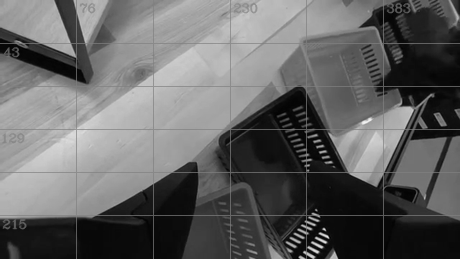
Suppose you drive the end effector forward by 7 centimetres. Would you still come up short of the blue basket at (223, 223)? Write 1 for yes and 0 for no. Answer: 1
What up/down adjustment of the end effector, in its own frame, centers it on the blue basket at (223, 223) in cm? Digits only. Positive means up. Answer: -10.6
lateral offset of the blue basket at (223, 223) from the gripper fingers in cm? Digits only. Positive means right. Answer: -1.9
